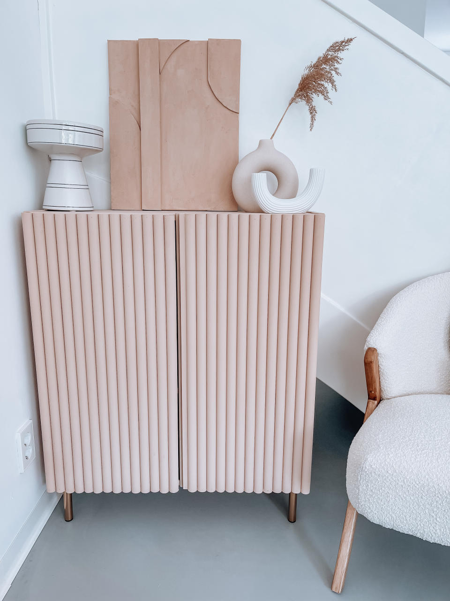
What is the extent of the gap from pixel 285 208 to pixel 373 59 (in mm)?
580

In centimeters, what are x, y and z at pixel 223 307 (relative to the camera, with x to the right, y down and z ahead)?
(0, 2, 116)

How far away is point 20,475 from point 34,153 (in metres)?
0.92

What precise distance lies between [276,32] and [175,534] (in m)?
1.55

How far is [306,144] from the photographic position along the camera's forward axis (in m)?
1.34

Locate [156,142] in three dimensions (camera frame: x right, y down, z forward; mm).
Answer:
(-212, -489, 1306)

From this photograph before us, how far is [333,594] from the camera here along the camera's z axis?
1.10m

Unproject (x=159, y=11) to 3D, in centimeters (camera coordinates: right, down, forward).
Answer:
(-20, -86, 125)

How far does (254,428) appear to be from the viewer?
1244mm

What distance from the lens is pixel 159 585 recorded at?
43.9 inches

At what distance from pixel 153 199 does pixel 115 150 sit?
0.19 meters

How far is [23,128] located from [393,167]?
43.7 inches

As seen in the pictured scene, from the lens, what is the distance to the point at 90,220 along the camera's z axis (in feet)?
3.61

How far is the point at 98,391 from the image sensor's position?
1207mm

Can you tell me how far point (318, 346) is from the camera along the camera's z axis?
58.2 inches

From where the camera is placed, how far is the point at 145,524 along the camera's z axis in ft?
4.36

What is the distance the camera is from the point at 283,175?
1258mm

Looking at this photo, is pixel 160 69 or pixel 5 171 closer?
pixel 5 171

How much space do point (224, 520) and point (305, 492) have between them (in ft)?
0.92

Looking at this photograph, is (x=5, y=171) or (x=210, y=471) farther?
(x=210, y=471)
